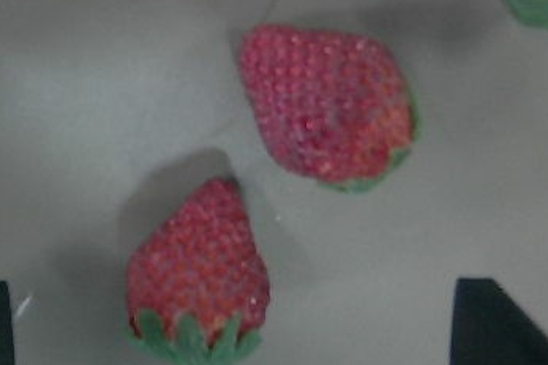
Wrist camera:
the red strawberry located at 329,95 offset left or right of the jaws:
Right by 1.7 cm
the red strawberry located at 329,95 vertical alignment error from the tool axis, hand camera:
Up by 4.6 cm
